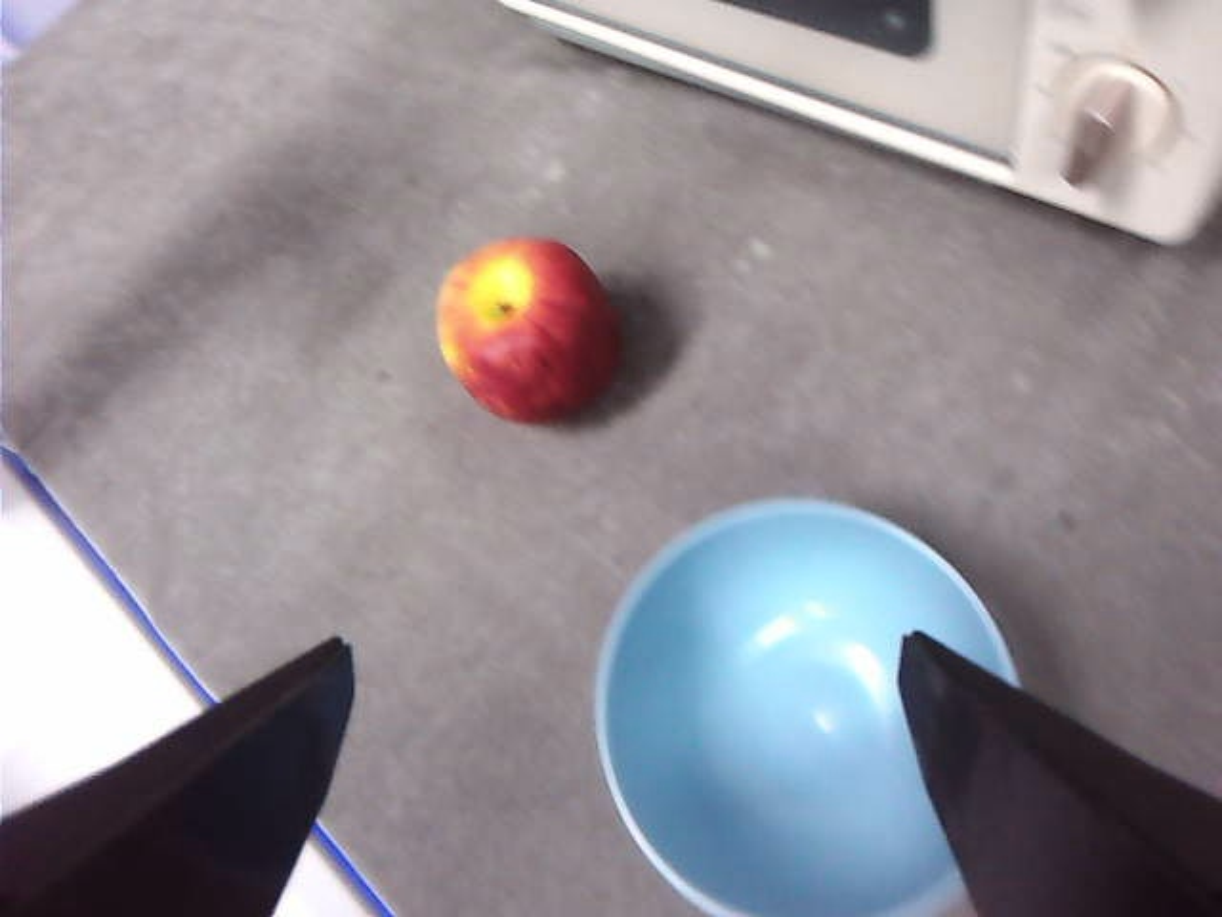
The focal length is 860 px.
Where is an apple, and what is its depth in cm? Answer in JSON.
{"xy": [527, 323], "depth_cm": 33.1}
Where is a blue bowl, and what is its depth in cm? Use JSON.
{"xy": [757, 753], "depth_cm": 29.4}
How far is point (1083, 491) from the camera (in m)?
0.305
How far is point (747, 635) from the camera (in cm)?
30.5
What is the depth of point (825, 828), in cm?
27.7
